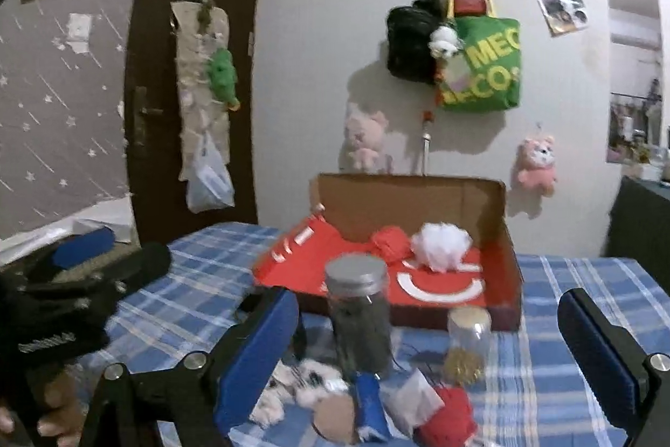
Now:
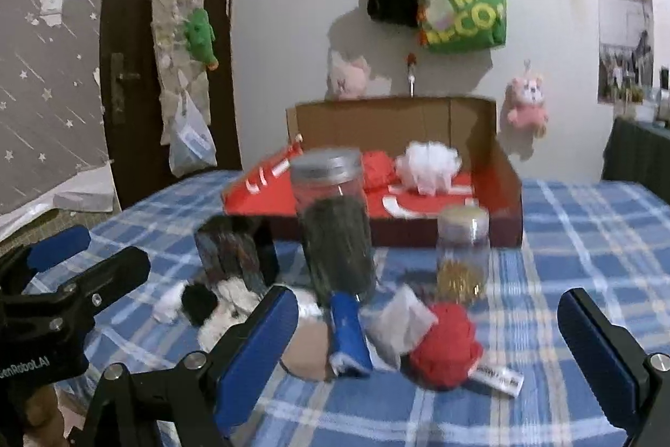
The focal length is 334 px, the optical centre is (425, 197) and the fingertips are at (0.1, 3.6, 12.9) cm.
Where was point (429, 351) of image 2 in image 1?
[435, 427]
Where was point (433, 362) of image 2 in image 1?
[438, 434]
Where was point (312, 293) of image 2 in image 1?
[338, 368]
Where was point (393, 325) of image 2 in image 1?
[407, 403]
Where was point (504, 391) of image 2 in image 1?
out of view
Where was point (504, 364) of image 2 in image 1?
[494, 437]
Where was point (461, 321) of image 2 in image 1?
[462, 404]
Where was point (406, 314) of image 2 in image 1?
[418, 395]
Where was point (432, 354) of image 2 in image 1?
[437, 429]
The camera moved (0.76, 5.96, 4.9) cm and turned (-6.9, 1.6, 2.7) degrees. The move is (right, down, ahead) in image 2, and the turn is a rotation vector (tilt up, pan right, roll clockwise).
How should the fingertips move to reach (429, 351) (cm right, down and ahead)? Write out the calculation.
Match in image 1: (435, 427)
Lens distortion: too large to triangulate
Depth ≈ 18.9 cm
Right of the camera ≈ 0.3 cm
Down from the camera ≈ 9.5 cm
Offset = (right, down, depth) − fingertips = (0.3, 9.5, 18.9) − (0.1, 3.6, 12.9) = (0.2, 5.9, 6.0) cm
Between the fingers? no
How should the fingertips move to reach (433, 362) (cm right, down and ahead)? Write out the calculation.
Match in image 1: (438, 434)
Lens distortion: too large to triangulate
Depth ≈ 18.4 cm
Right of the camera ≈ 0.5 cm
Down from the camera ≈ 10.0 cm
Offset = (right, down, depth) − fingertips = (0.5, 10.0, 18.4) − (0.1, 3.6, 12.9) = (0.4, 6.4, 5.5) cm
Between the fingers? no
